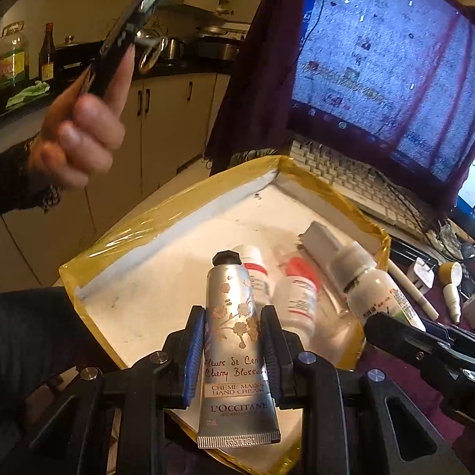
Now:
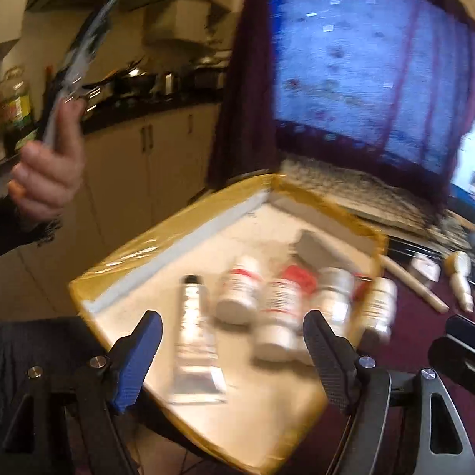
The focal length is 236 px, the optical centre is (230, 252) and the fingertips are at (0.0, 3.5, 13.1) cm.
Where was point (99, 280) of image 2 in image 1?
[92, 263]
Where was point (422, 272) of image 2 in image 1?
[419, 278]
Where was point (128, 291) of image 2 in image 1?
[120, 276]
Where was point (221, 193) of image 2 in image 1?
[229, 171]
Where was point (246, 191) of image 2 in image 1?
[254, 171]
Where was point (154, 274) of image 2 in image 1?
[150, 258]
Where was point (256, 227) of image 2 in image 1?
[260, 211]
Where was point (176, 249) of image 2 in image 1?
[175, 230]
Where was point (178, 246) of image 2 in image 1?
[178, 227]
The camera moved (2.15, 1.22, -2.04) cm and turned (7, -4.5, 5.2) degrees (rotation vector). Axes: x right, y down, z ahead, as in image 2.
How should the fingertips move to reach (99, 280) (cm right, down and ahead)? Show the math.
In image 1: (92, 263)
Lens distortion: large, but it has little effect on this depth
With the camera's turn undone = (92, 263) rotated by (-7, 4.5, -5.2) degrees = (117, 303)
Shift in y = 303 - 280 = 23 px
Pixels from centre = 303 - 252 = 51 px
Depth = (focal length · move down - pixels from centre · move ahead) / shift = (236 · 1.22 - 51 · (-2.04)) / 23 = (287.92 - (-104.04)) / 23 = 391.96 / 23 = 17.0 cm
Right of the camera ≈ -10.6 cm
Down from the camera ≈ 2.3 cm
From the fingertips = (right, down, depth) - fingertips = (-10.6, 2.3, 17.0) - (0.0, 3.5, 13.1) = (-10.6, -1.2, 3.9) cm
Between the fingers? no
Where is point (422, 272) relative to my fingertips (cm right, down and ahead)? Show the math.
In image 1: (419, 278)
Lens distortion: too large to triangulate
Depth ≈ 22.8 cm
Right of the camera ≈ 24.6 cm
Down from the camera ≈ 2.5 cm
From the fingertips = (right, down, depth) - fingertips = (24.6, 2.5, 22.8) - (0.0, 3.5, 13.1) = (24.6, -1.0, 9.7) cm
Between the fingers? no
